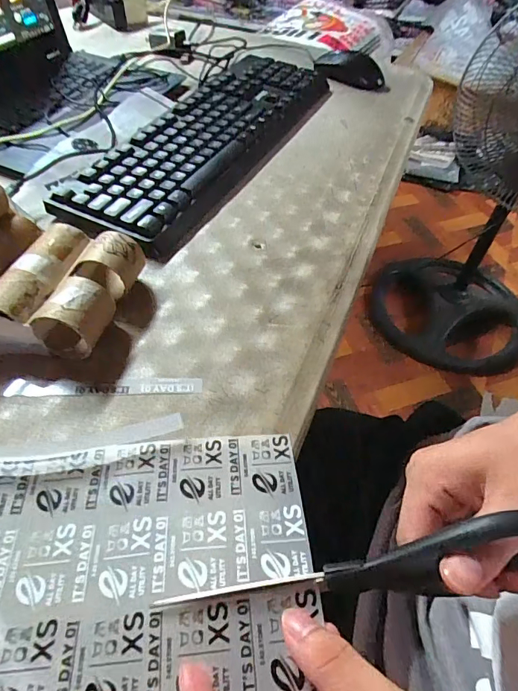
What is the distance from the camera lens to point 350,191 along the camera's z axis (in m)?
0.471

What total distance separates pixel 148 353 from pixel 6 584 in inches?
6.31

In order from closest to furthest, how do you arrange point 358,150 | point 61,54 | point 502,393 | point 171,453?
point 171,453 < point 358,150 < point 61,54 < point 502,393

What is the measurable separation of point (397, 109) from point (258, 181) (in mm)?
302

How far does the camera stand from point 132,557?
0.218m

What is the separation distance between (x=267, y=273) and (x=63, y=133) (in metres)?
0.340

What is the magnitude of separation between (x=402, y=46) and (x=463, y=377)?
6.496ft

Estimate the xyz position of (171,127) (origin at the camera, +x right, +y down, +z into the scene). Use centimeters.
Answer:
(-10.3, -25.8, 49.4)

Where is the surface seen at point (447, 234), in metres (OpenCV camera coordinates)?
(0.805, -0.477, 1.803)

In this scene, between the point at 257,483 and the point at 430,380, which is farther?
the point at 430,380

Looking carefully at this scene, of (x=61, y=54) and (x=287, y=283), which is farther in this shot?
(x=61, y=54)

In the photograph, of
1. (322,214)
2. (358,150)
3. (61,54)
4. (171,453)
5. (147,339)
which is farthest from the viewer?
(61,54)

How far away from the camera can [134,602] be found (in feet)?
0.671

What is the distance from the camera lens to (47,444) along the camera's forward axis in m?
0.262

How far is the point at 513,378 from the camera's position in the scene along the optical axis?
1261mm

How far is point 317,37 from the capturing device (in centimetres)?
99.7

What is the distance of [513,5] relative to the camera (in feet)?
6.551

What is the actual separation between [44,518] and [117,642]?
7.8cm

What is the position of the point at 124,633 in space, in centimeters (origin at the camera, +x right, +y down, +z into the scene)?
(-6.3, 13.3, 19.7)

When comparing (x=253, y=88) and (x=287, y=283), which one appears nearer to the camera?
(x=287, y=283)

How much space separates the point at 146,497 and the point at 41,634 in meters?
0.075

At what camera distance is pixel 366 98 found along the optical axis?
640 mm

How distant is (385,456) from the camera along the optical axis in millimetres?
445
